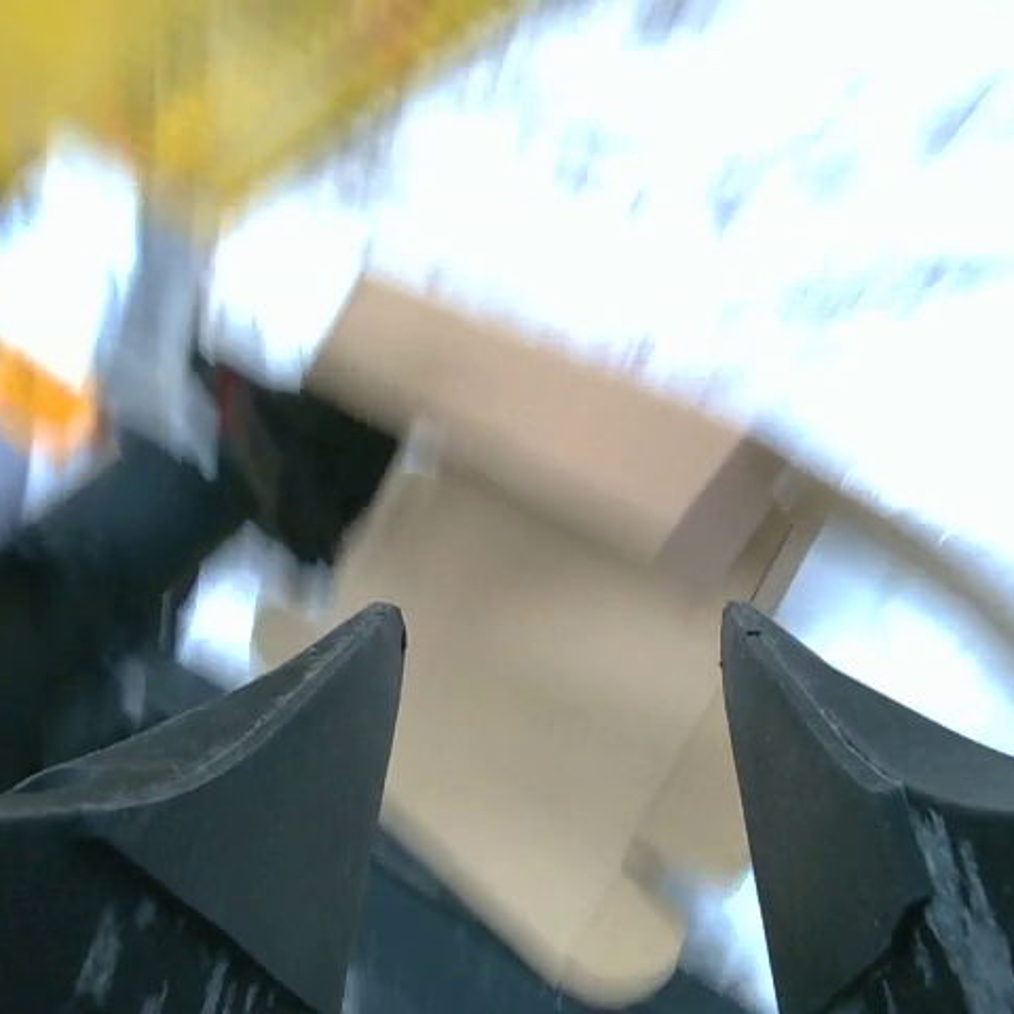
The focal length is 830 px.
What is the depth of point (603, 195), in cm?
37.6
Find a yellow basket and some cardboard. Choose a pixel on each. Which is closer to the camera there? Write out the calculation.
Yellow basket: at (218, 94), depth ≈ 43.0 cm
Cardboard: at (660, 480), depth ≈ 22.3 cm
Compare the depths: 22.3 < 43.0
Closer: cardboard
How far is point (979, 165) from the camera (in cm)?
28.8
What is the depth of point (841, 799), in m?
0.076
